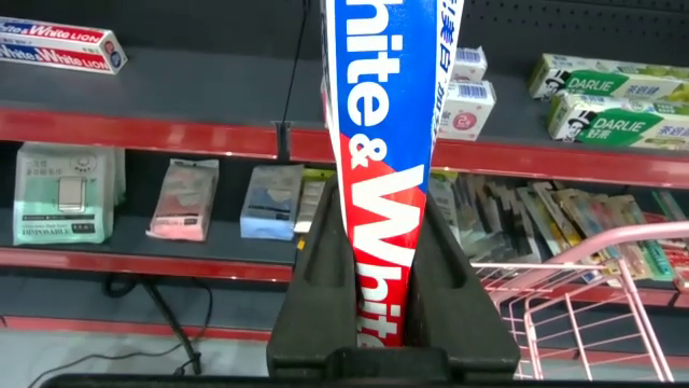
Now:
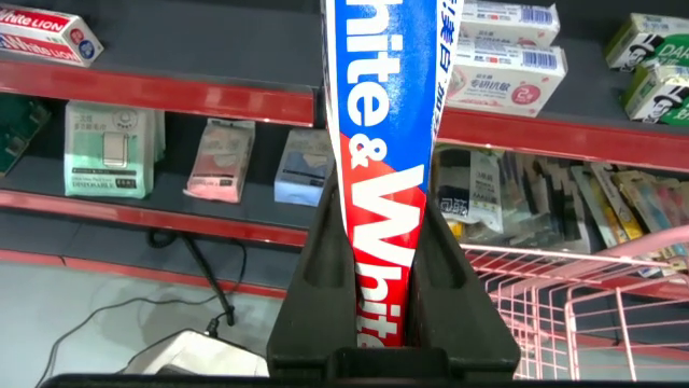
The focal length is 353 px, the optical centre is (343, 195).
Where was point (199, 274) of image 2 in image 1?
[162, 321]
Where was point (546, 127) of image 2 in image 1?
[485, 149]
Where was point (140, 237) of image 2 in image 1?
[95, 287]
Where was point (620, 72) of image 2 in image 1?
[541, 101]
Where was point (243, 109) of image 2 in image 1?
[207, 144]
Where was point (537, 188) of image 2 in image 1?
[489, 209]
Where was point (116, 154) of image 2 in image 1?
[73, 199]
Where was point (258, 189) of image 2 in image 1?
[224, 226]
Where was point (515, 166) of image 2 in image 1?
[467, 190]
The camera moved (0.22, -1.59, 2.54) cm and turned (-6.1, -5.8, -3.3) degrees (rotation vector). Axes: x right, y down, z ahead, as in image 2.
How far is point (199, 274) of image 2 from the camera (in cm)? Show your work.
Same point in image 1: (162, 321)
Lens distortion: small
Corrected for the turn = (162, 321) rotated by (6.1, 5.8, 3.3) degrees = (204, 267)
Shift in y = 267 − 274 = -7 px, too small to triangulate
Estimated depth ≈ 107.5 cm
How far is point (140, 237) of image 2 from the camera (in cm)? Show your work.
Same point in image 1: (95, 287)
Lens distortion: small
Corrected for the turn = (95, 287) rotated by (6.1, 5.8, 3.3) degrees = (146, 231)
Shift in x = 146 − 140 = 6 px, too small to triangulate
Estimated depth ≈ 113.3 cm
